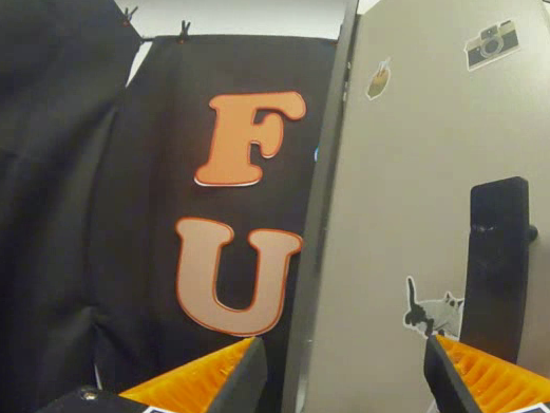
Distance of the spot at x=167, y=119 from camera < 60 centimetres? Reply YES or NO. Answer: NO.
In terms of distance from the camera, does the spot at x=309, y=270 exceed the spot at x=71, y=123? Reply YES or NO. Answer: NO.
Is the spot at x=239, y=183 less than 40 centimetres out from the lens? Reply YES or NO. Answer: NO.
